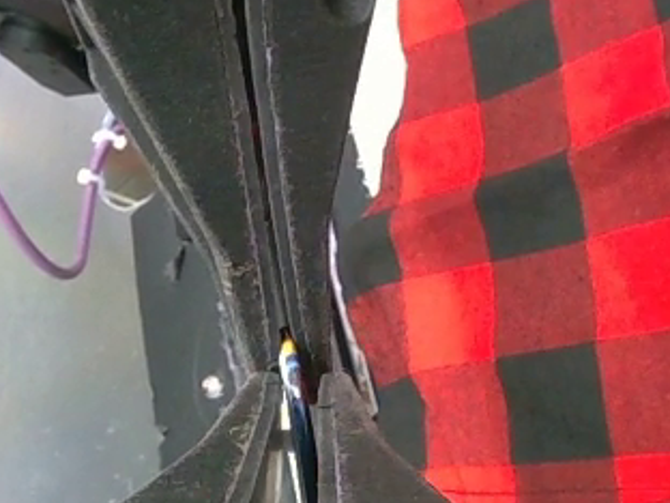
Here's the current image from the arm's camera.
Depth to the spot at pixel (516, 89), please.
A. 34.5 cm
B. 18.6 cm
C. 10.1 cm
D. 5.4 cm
A. 34.5 cm
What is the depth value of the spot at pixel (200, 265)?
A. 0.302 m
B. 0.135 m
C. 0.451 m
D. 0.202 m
C. 0.451 m
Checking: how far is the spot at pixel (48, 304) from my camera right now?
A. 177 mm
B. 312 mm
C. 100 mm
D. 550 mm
D. 550 mm
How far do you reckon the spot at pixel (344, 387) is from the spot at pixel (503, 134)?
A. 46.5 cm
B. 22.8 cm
B. 22.8 cm
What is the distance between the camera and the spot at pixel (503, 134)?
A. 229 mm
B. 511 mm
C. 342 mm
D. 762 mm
C. 342 mm
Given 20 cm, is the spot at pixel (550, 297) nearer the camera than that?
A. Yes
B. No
B. No
